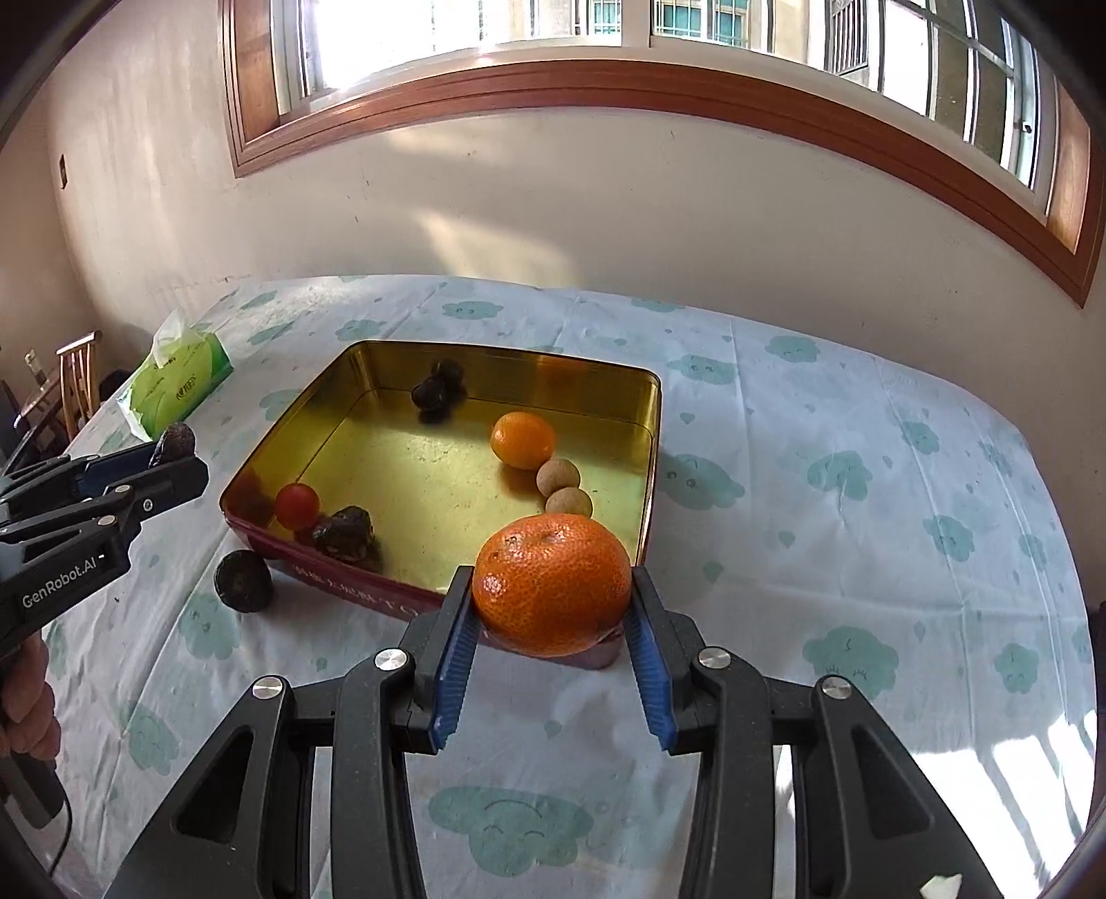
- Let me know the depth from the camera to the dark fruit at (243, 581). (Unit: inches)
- The camera is 7.5 inches from the dark fruit at (243, 581).
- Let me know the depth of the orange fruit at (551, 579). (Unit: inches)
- The camera is 3.8 inches from the orange fruit at (551, 579).
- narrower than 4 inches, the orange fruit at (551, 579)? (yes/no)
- yes
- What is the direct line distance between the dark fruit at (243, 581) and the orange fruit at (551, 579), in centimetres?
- roughly 20.3 centimetres
